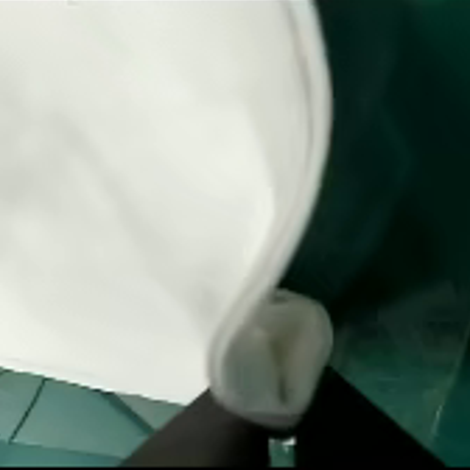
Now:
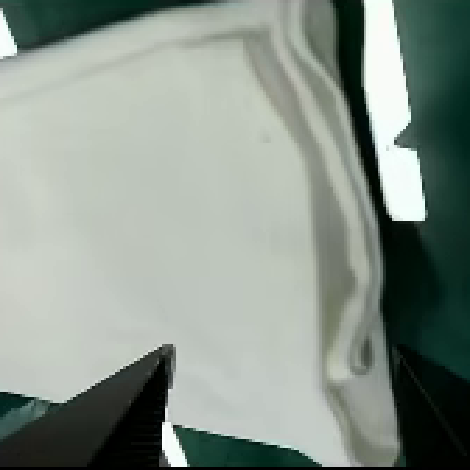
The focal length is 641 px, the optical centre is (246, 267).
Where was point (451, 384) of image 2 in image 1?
on the gripper
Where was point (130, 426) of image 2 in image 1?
on the gripper
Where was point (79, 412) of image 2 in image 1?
on the gripper
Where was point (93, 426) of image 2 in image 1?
on the gripper
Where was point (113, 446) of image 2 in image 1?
on the gripper
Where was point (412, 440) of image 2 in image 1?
on the gripper
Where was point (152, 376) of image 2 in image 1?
on the gripper
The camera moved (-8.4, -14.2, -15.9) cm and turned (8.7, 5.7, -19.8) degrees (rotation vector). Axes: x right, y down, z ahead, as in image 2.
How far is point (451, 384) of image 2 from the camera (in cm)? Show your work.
Same point in image 1: it moves with the camera, so can't triangulate
Depth by eye ~ 13.6 cm
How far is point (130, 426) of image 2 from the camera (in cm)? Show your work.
Same point in image 1: it moves with the camera, so can't triangulate
Depth by eye ~ 13.4 cm
